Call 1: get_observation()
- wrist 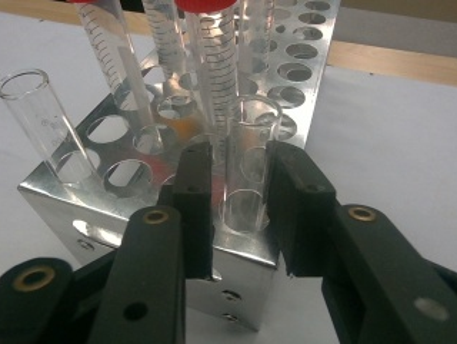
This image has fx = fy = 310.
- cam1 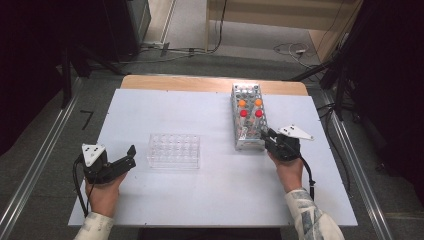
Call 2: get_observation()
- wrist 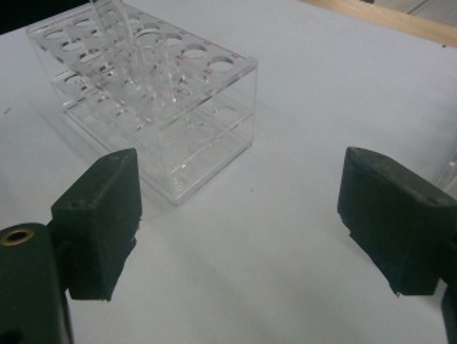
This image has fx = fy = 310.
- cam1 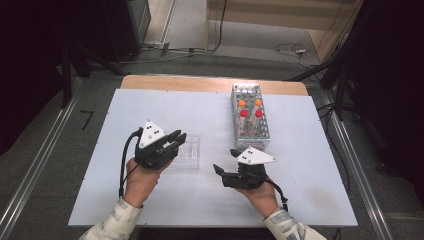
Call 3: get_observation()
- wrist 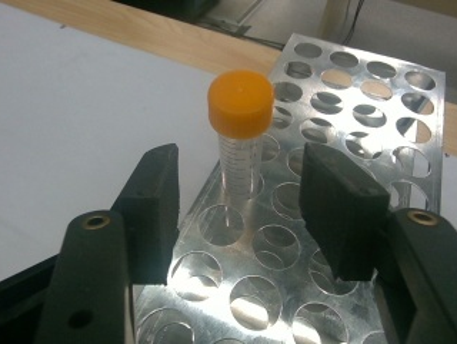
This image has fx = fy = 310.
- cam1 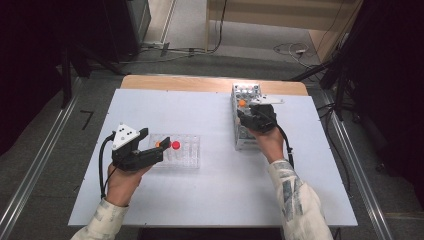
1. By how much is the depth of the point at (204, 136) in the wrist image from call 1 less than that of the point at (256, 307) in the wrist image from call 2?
3.8 cm.
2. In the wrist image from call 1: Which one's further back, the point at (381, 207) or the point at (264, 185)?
The point at (381, 207).
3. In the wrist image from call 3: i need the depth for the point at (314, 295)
11.5 cm.
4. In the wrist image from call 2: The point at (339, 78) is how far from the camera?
30.1 cm.
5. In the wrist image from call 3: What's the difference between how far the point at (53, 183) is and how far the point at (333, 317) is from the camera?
10.7 cm.
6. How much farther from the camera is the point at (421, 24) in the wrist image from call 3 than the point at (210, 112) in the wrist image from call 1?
163.7 cm.
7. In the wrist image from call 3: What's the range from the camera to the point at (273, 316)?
11.0 cm.
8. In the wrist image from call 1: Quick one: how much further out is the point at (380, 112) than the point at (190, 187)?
18.5 cm.
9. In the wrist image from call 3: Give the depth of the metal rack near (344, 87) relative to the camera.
18.6 cm.
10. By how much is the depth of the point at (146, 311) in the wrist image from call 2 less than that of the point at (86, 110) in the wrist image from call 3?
9.8 cm.
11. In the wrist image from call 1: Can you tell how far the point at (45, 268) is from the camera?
5.9 cm.
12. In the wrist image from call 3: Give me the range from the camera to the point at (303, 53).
20.4 cm.
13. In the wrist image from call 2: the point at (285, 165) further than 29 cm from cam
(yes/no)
No.
